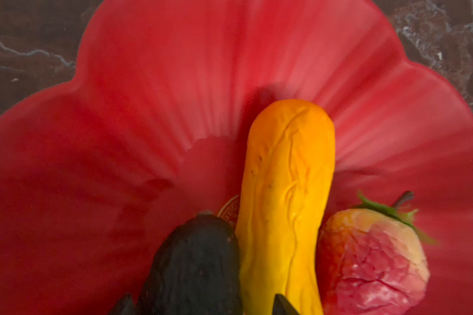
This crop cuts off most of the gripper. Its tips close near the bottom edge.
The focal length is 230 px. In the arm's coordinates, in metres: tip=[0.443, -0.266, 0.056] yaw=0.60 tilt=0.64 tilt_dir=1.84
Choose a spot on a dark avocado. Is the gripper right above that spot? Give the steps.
Dark avocado: pixel (187, 292)
Going straight down, the gripper lands at: (200, 310)
Gap right in the picture ≈ -0.006 m
Gap up in the picture ≈ 0.007 m
Picture right, in the arm's axes = (cos(yaw), sin(yaw)) = (cos(0.60), sin(0.60)) = (0.825, 0.565)
Picture up, in the arm's axes = (-sin(yaw), cos(yaw)) = (-0.565, 0.825)
Move = gap right × picture right + gap up × picture up = -0.006 × (0.825, 0.565) + 0.007 × (-0.565, 0.825) = (-0.009, 0.002) m
New position = tip + move = (0.443, -0.266) + (-0.009, 0.002) = (0.434, -0.264) m
Distance to move = √((-0.009)² + 0.002²) = 0.009 m
Lined up (within 0.02 m)? 0.009 < 0.02, so yes
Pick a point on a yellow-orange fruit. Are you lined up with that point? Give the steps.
Yellow-orange fruit: pixel (286, 202)
Going straight down, the gripper lands at: (200, 310)
Gap right in the picture ≈ 0.041 m
Gap up in the picture ≈ 0.040 m
Picture right, in the arm's axes = (cos(yaw), sin(yaw)) = (cos(0.60), sin(0.60)) = (0.825, 0.565)
Picture up, in the arm's axes = (-sin(yaw), cos(yaw)) = (-0.565, 0.825)
Move = gap right × picture right + gap up × picture up = 0.041 × (0.825, 0.565) + 0.040 × (-0.565, 0.825) = (0.011, 0.056) m
New position = tip + move = (0.443, -0.266) + (0.011, 0.056) = (0.454, -0.210) m
Distance to move = √(0.011² + 0.056²) = 0.057 m
Lined up (within 0.02 m)? 0.057 ≥ 0.02, so no
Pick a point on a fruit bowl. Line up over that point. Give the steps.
Fruit bowl: pixel (51, 183)
Going straight down, the gripper lands at: (200, 310)
Gap right in the picture ≈ -0.058 m
Gap up in the picture ≈ 0.047 m
Picture right, in the arm's axes = (cos(yaw), sin(yaw)) = (cos(0.60), sin(0.60)) = (0.825, 0.565)
Picture up, in the arm's axes = (-sin(yaw), cos(yaw)) = (-0.565, 0.825)
Move = gap right × picture right + gap up × picture up = -0.058 × (0.825, 0.565) + 0.047 × (-0.565, 0.825) = (-0.074, 0.006) m
New position = tip + move = (0.443, -0.266) + (-0.074, 0.006) = (0.369, -0.260) m
Distance to move = √((-0.074)² + 0.006²) = 0.074 m
Lined up already (within 0.02 m)? 0.074 ≥ 0.02, so no
